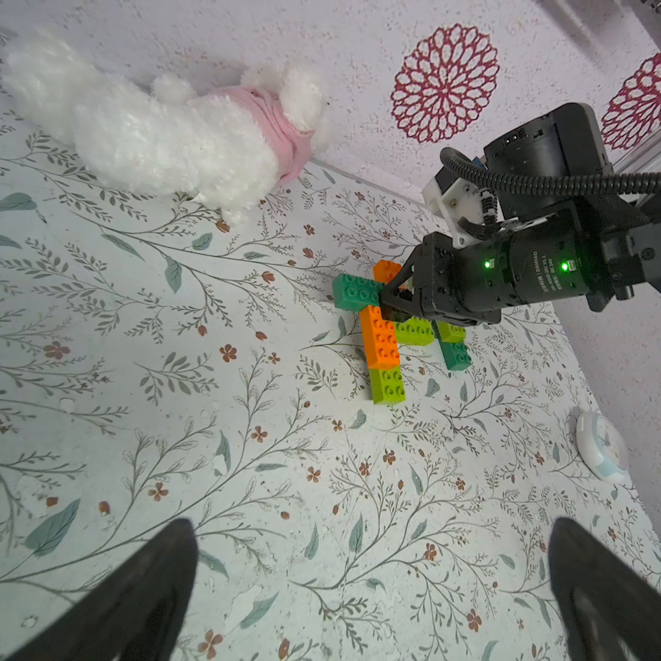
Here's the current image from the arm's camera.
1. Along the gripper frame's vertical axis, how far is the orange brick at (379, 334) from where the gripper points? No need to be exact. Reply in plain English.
The TCP, moving up or down in the end effector's frame to center on the orange brick at (379, 334), needs to go 4 in down.
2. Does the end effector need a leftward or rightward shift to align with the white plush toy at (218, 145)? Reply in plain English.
In this image, the white plush toy at (218, 145) sits on the gripper's left.
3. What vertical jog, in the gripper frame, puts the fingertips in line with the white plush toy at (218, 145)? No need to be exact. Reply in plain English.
In the wrist view, the vertical jog that puts the tool tip in line with the white plush toy at (218, 145) is 3 in up.
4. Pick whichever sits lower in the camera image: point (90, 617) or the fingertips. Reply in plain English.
In the camera image, point (90, 617) appears lower than the fingertips.
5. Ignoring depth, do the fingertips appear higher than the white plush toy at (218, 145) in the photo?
No.
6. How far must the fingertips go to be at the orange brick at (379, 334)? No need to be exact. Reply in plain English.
Right now, the orange brick at (379, 334) is 13 in from the gripper tips.
